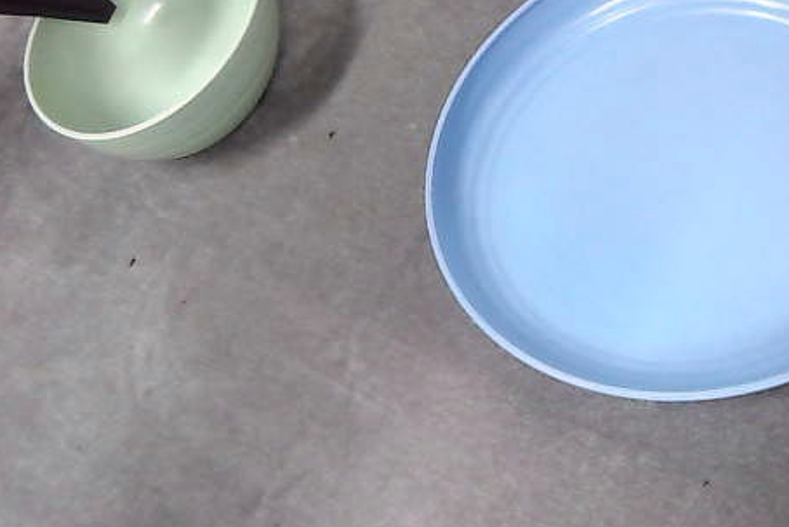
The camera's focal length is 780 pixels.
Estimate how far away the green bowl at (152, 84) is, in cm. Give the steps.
Actual size ~ 13.1 cm
Opposite edges: (25, 63), (273, 63)
Size in pixels = 273 - 25 = 248 px
Depth = focal length * actual size / size in pixels = 780 * 13.1 / 248 = 41.2 cm
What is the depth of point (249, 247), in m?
0.382
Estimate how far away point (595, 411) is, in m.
0.304
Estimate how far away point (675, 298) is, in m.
0.302
